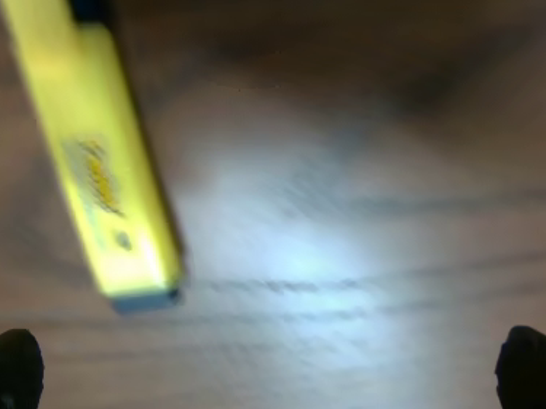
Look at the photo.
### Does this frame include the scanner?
no

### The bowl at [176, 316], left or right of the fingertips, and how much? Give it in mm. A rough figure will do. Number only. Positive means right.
not in frame

